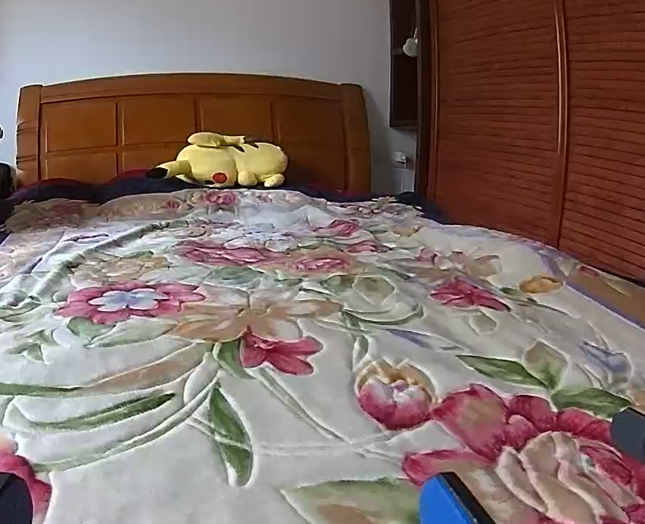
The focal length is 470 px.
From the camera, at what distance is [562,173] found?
1.11 m

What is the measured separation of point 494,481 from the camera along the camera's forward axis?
0.970 ft

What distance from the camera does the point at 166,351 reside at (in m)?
0.45

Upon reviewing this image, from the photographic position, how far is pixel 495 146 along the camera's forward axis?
1366 mm

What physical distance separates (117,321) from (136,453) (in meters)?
0.27

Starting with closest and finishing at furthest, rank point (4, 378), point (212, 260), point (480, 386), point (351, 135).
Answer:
point (4, 378), point (480, 386), point (212, 260), point (351, 135)

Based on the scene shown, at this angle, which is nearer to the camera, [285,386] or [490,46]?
[285,386]

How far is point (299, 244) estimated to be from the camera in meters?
1.04

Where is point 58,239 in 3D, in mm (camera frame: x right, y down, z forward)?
(-605, -72, 972)

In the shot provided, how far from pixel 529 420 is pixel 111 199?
1374 mm

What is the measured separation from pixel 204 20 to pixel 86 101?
0.58m

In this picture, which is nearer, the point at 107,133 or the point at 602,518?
the point at 602,518

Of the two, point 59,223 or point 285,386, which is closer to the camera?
point 285,386

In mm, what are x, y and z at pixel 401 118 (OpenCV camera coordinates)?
(365, -637, 2000)

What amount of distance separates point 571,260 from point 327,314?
550mm

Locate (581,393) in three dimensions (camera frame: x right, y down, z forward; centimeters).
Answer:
(28.4, 12.2, 43.5)

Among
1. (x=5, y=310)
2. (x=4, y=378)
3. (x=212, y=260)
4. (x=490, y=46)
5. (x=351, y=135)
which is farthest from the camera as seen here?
(x=351, y=135)

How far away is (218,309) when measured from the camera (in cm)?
59.1

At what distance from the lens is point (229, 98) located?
174.9cm

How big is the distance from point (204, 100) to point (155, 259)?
1.10 metres

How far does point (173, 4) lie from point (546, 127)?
1450 millimetres

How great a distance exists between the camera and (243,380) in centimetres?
41.5

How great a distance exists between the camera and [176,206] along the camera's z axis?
1.38 metres
